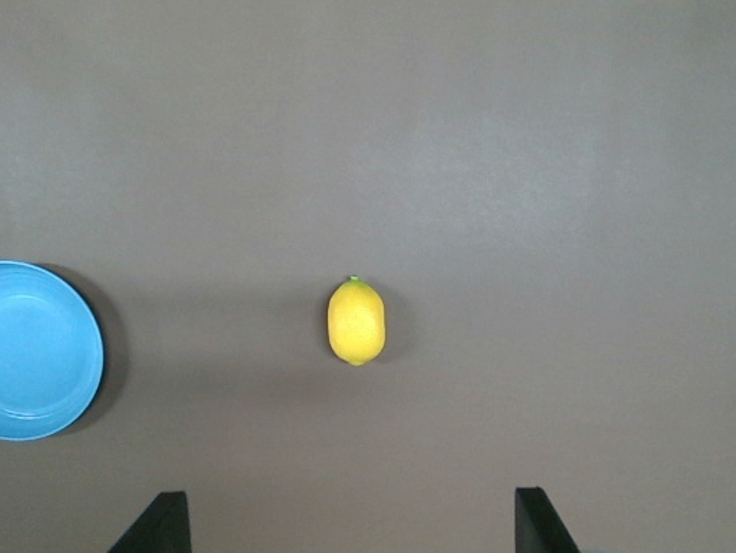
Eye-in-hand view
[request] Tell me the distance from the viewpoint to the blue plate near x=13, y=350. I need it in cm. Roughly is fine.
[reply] roughly 62 centimeters
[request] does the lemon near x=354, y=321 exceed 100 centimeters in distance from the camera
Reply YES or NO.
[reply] NO
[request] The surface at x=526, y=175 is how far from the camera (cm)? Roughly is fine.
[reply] roughly 59 centimeters
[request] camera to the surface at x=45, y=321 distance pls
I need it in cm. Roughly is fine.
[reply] roughly 61 centimeters
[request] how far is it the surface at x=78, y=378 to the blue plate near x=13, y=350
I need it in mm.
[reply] roughly 78 millimeters
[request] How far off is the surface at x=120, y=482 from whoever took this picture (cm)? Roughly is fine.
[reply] roughly 64 centimeters
